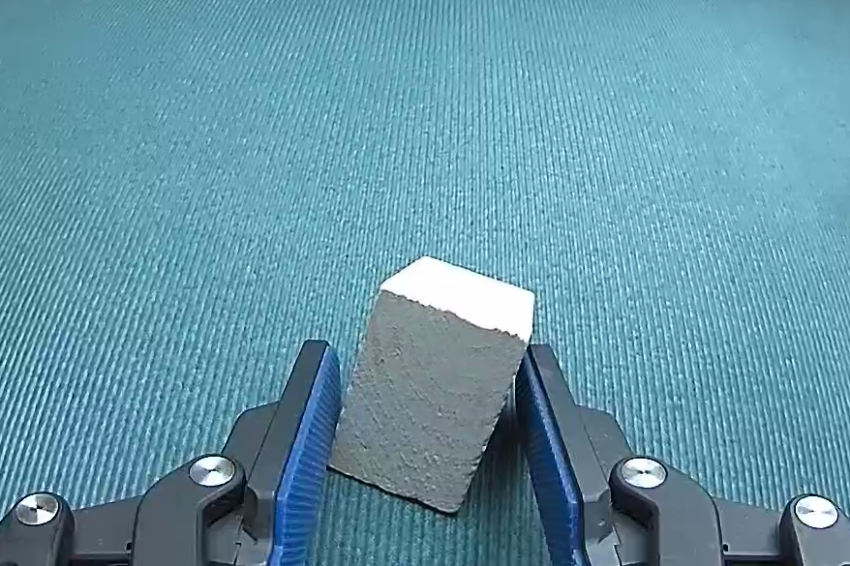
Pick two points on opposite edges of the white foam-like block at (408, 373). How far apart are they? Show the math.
True size ≈ 3.0 cm
Endpoints: (357, 355), (503, 408)
Size in the image = sqrt((503 - 357)^2 + (408 - 355)^2) = 155 px
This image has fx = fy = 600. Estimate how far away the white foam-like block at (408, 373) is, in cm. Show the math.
Distance = focal length * true size / size in the image = 600 * 3.0 / 155 = 11.6 cm
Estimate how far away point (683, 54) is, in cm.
22.8
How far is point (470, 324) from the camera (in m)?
0.106
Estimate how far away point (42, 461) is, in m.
0.105
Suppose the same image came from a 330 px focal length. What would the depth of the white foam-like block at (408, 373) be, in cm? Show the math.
Distance = focal length * true size / size in the image = 330 * 3.0 / 155 = 6.4 cm
